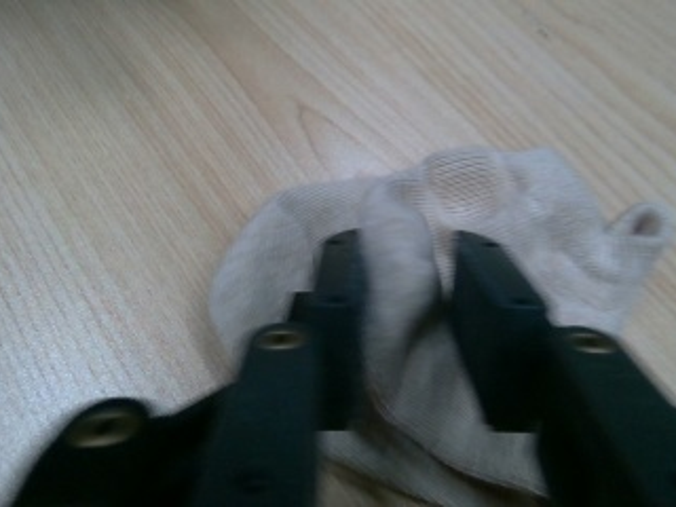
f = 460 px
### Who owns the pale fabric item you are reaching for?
Can't tell from the photo.

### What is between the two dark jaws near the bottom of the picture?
It is a crumpled piece of pale, knitted-looking fabric.

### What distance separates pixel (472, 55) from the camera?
The depth is 16.7 centimeters.

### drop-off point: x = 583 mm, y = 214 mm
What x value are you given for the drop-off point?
The x value for the drop-off point is 583 mm.

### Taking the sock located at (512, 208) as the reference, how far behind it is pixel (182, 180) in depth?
2.7 centimeters.

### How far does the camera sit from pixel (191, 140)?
The camera is 13.7 centimeters from pixel (191, 140).

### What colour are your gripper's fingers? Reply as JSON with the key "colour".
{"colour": "black"}

